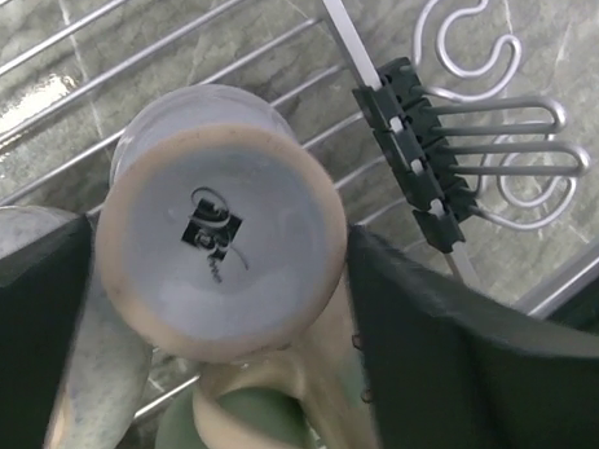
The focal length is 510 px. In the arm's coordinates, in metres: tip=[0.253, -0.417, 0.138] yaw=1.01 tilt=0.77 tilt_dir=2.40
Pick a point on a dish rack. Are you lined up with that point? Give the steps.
Dish rack: at (302, 58)
Spot straight below the gripper: (218, 232)
Gap right in the picture ≈ 0.058 m
Gap up in the picture ≈ 0.061 m
Picture right, in the arm's axes = (cos(yaw), sin(yaw)) = (cos(1.01), sin(1.01)) = (0.532, 0.847)
Picture up, in the arm's axes = (-sin(yaw), cos(yaw)) = (-0.847, 0.532)
Move = gap right × picture right + gap up × picture up = 0.058 × (0.532, 0.847) + 0.061 × (-0.847, 0.532) = (-0.021, 0.082) m
Target = tip + move = (0.253, -0.417) + (-0.021, 0.082) = (0.232, -0.335) m
Distance to move = √((-0.021)² + 0.082²) = 0.085 m
Lined up (within 0.02 m)? 0.085 ≥ 0.02, so no
